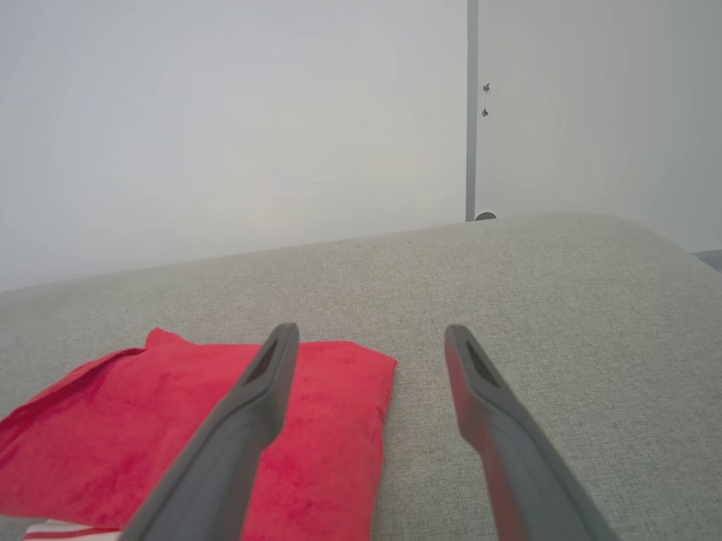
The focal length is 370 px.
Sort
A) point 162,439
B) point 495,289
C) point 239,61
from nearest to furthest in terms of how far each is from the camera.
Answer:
point 162,439
point 495,289
point 239,61

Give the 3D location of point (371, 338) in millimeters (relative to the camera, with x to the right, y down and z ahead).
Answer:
(7, 52, 284)

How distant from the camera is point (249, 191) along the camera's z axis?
2.072 feet

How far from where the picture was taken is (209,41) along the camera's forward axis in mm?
516

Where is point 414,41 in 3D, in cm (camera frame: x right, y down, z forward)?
(7.7, -33.2, 52.8)

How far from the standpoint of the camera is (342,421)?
19.3cm

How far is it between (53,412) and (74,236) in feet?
1.856

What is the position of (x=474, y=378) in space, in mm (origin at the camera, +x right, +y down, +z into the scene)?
(25, 24, 83)

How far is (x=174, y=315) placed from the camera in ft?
1.155

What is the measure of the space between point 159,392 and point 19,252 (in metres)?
0.687

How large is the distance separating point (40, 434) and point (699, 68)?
3.003 ft

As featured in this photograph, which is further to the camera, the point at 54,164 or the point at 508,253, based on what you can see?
the point at 54,164

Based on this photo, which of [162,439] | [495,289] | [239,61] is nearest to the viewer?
[162,439]

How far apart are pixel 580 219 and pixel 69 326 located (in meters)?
0.568

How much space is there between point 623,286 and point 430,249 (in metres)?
0.177

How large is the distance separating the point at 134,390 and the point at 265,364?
18.3 centimetres

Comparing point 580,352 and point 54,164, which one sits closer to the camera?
point 580,352

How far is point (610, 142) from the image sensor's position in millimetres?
619

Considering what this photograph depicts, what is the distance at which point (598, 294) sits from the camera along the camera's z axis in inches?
11.74

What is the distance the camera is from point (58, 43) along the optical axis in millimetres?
504

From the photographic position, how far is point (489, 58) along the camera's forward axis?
550 millimetres

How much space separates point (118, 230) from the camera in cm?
65.5
